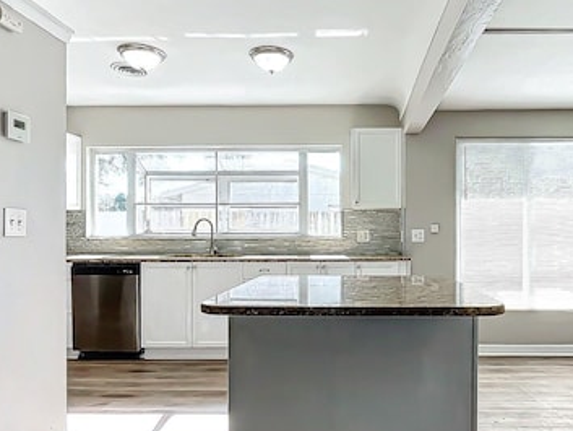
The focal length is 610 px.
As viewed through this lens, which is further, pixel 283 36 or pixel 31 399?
pixel 283 36

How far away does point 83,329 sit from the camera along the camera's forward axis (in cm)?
553

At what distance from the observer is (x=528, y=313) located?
5.35 metres

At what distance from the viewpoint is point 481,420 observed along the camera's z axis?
135 inches

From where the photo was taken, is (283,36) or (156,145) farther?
(156,145)

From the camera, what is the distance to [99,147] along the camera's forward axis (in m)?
6.12

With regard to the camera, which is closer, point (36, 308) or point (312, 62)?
point (36, 308)

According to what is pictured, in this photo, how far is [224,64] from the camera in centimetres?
449

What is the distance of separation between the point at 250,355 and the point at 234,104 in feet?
13.2

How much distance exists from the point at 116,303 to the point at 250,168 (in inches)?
69.9

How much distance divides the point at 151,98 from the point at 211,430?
3.31 m

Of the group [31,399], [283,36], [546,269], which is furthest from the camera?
[546,269]

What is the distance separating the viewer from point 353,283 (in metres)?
2.70

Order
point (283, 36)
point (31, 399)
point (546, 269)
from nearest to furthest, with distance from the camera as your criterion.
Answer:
point (31, 399)
point (283, 36)
point (546, 269)

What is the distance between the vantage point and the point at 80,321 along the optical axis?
5544 millimetres

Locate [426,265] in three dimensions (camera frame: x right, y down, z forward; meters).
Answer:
(1.29, 0.46, 5.46)

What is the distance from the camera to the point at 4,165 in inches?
109

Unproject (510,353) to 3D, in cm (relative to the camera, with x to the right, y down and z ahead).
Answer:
(206, 127, 534)

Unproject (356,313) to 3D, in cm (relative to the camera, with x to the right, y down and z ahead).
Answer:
(22, 31, 188)

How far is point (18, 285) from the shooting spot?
2862 millimetres

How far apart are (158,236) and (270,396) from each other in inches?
161

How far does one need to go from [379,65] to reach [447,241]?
1.86m

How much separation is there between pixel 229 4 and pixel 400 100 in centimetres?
238
